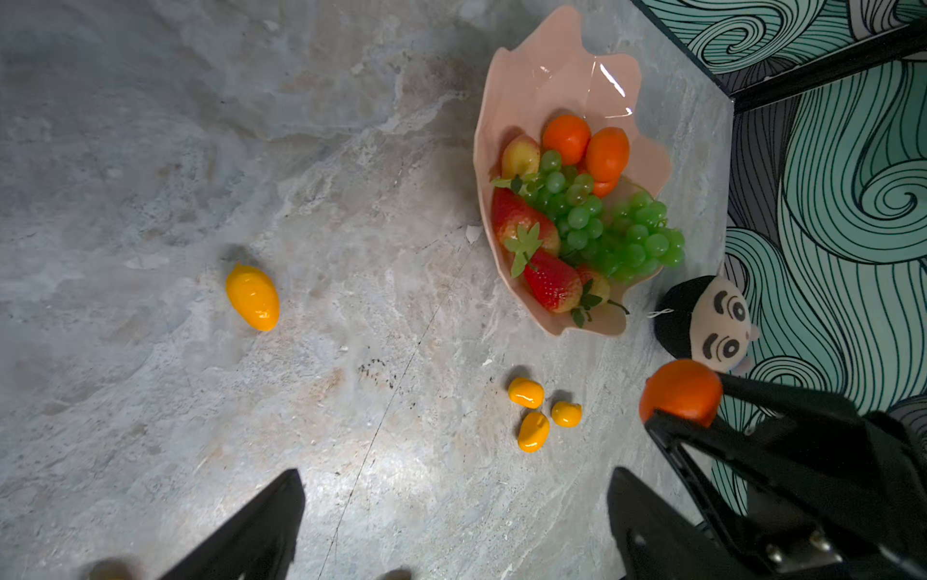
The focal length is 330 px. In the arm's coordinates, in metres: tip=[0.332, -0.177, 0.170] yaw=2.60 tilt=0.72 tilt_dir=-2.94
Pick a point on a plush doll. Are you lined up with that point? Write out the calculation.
Plush doll: at (711, 322)
Spot straight below the gripper: (334, 371)
Offset right in the picture: about 0.424 m
Offset up in the picture: about 0.018 m
Picture right, in the arm's axes = (cos(yaw), sin(yaw)) = (cos(2.60), sin(2.60)) = (-0.857, 0.516)
Picture up, in the arm's axes = (-sin(yaw), cos(yaw)) = (-0.516, -0.857)
Move = offset right * picture right + offset up * picture up = 0.424 * (-0.857, 0.516) + 0.018 * (-0.516, -0.857) = (-0.373, 0.203) m
Goal = tip + move = (0.332, -0.177) + (-0.373, 0.203) = (-0.041, 0.026) m
Length of the move = sqrt((-0.373)^2 + 0.203^2) = 0.425 m
Lined up (within 0.02 m)? 0.425 >= 0.02, so no
